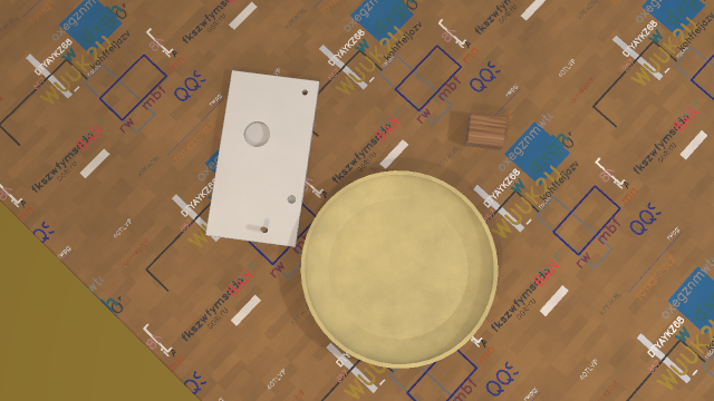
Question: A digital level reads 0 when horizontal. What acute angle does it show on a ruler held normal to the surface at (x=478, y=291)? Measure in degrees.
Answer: About 58 deg

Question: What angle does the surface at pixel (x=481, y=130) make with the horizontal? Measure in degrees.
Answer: About 0 deg

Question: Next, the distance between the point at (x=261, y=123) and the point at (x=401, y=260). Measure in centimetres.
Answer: About 19 cm

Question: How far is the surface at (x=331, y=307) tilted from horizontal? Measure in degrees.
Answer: About 28 deg

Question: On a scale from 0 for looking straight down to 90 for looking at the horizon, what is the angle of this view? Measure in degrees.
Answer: About 7 deg

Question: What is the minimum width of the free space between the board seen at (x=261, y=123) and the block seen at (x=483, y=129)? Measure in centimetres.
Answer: About 15 cm

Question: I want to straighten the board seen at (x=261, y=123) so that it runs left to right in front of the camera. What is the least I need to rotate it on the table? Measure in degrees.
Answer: About 82 deg

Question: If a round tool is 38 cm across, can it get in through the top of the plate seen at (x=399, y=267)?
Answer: No

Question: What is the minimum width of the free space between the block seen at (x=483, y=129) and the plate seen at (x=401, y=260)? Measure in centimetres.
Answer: About 5 cm

